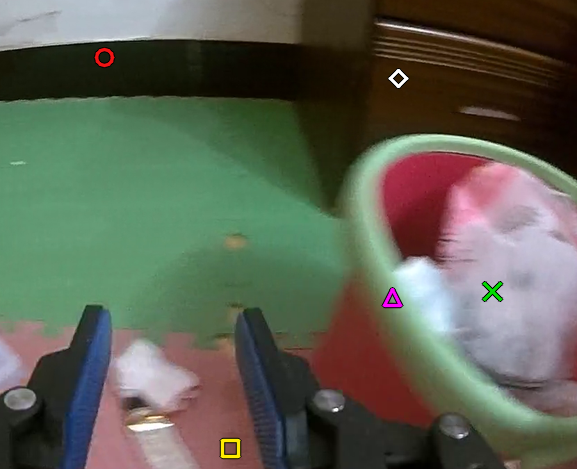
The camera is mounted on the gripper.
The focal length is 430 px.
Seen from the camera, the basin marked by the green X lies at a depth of 235 mm.
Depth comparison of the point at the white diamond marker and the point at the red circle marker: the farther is the point at the red circle marker.
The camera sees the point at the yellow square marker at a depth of 371 mm.
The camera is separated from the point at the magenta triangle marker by 192 mm.
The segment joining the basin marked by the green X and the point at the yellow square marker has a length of 276 mm.
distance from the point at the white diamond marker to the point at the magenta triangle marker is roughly 353 mm
